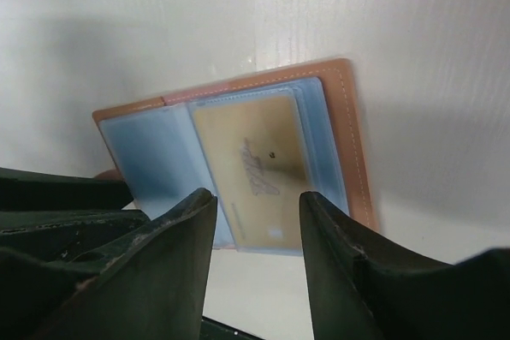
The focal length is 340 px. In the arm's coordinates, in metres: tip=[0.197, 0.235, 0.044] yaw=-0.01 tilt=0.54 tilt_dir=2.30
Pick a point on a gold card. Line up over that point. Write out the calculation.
Gold card: at (252, 140)
Where the gripper would land: (278, 168)
Offset right in the image ≈ -0.016 m
Offset up in the image ≈ 0.012 m
Image right, in the arm's axes = (cos(yaw), sin(yaw)) = (cos(-0.01), sin(-0.01)) = (1.000, -0.010)
Image up, in the arm's axes = (-sin(yaw), cos(yaw)) = (0.010, 1.000)
Move = offset right × image right + offset up × image up = -0.016 × (1.000, -0.010) + 0.012 × (0.010, 1.000) = (-0.016, 0.012) m
New position = tip + move = (0.197, 0.235) + (-0.016, 0.012) = (0.181, 0.247) m
Length of the move = √((-0.016)² + 0.012²) = 0.02000 m
Lined up before moving (within 0.02 m)? 0.02000 ≥ 0.02, so no
